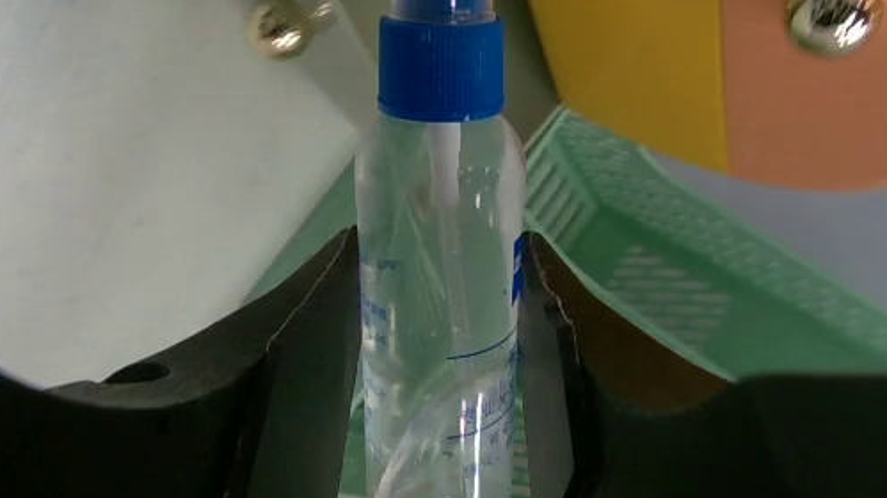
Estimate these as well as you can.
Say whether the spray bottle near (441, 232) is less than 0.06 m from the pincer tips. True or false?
True.
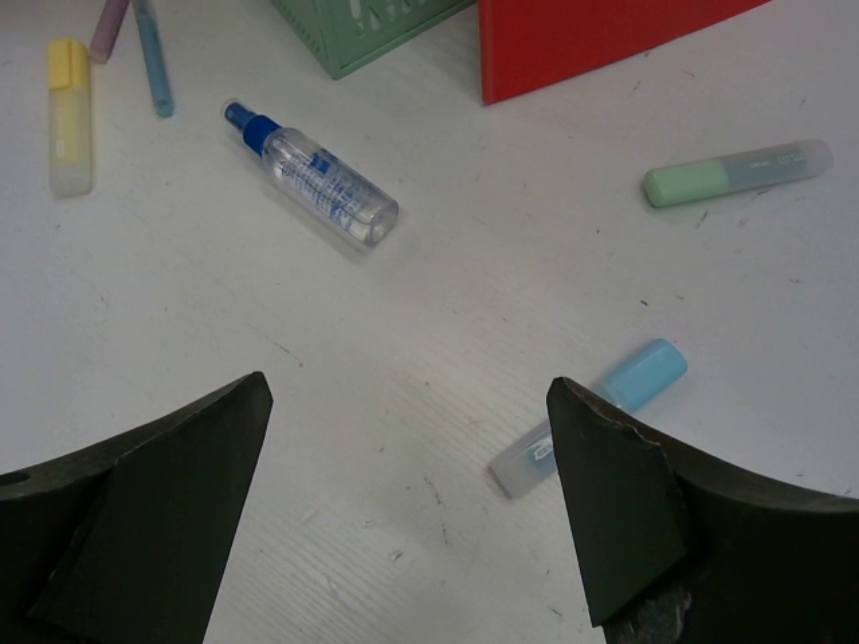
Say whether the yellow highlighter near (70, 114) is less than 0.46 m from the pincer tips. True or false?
True.
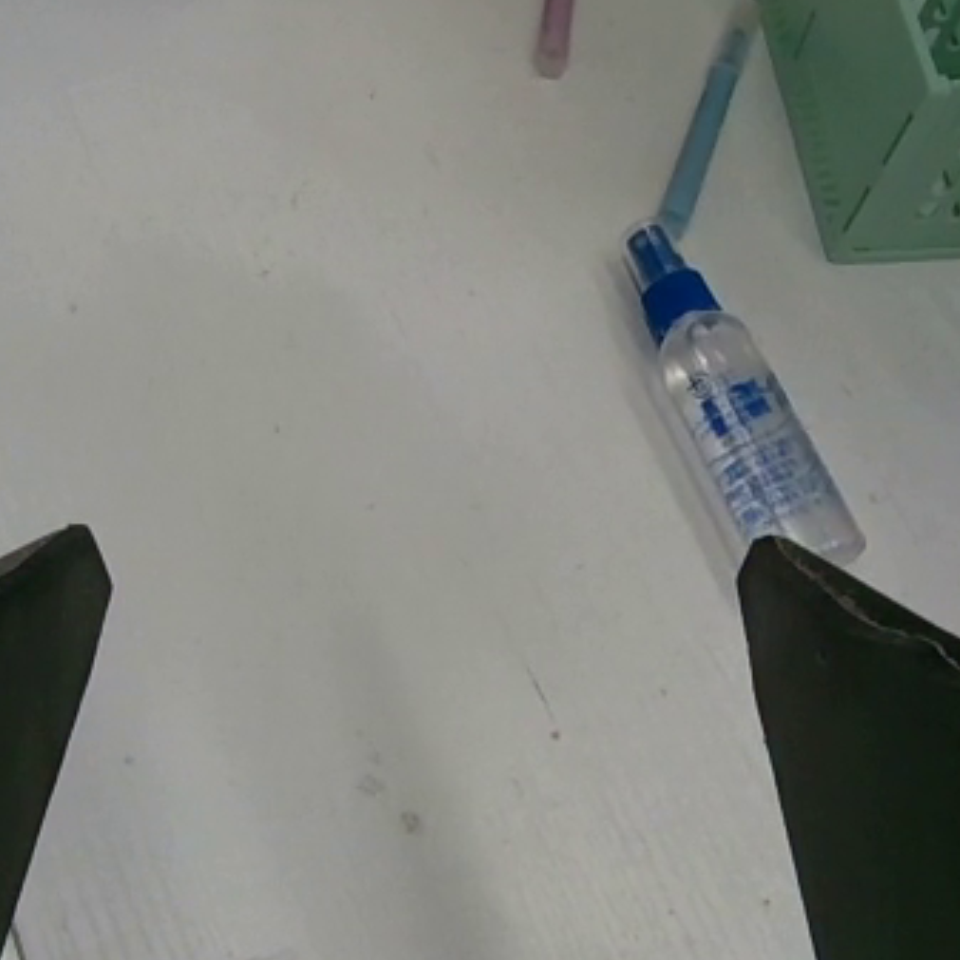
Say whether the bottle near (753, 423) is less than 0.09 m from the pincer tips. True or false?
False.
